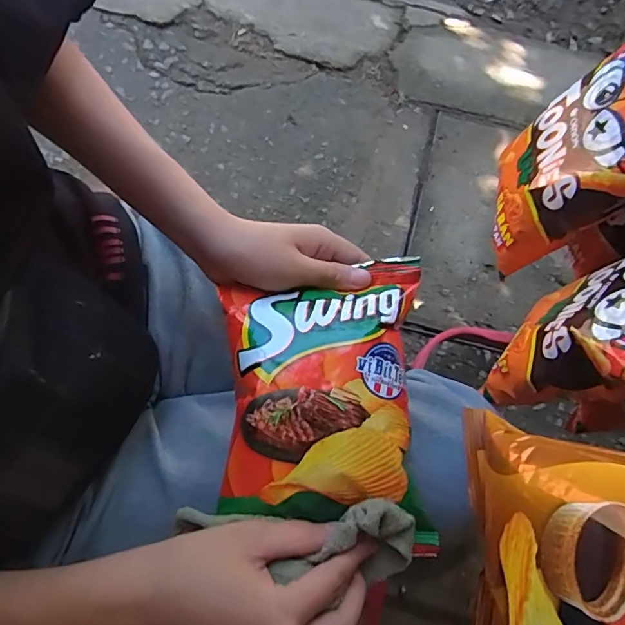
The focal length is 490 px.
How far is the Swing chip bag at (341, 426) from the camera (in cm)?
30.7
